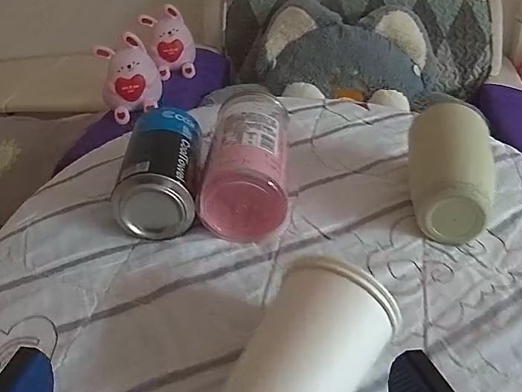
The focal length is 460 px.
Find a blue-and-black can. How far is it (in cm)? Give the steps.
Pixel: (156, 176)
Edges: (119, 170), (199, 176)
Apparent span = sqrt((199 - 119)**2 + (176 - 170)**2) = 80 px
True span ~ 6.1 cm
Depth = focal length * true span / apparent span = 460 * 6.1 / 80 = 35.1 cm
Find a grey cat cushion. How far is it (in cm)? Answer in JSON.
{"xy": [346, 50], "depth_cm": 89.9}
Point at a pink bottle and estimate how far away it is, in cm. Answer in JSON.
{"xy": [245, 169], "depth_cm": 32.1}
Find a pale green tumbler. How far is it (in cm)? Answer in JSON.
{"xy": [450, 169], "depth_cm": 30.8}
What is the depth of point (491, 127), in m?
0.788
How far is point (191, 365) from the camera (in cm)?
27.2
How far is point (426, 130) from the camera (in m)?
0.347
